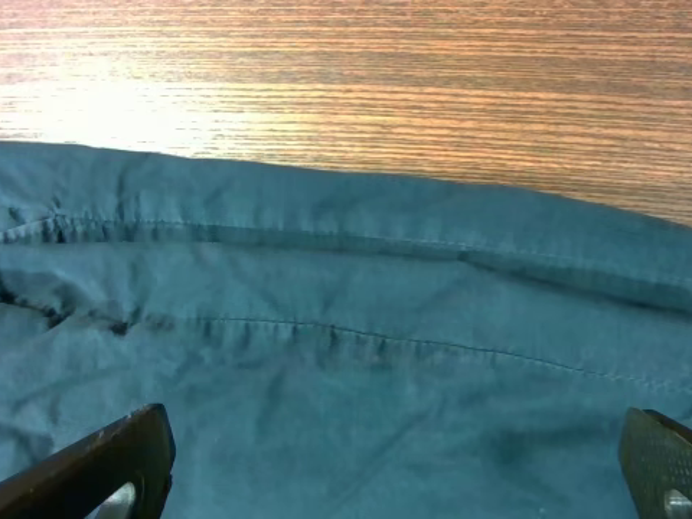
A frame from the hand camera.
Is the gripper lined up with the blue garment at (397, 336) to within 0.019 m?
no
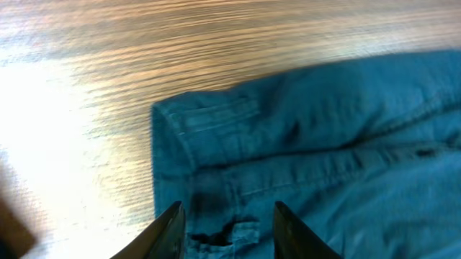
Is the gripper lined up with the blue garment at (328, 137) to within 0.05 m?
no
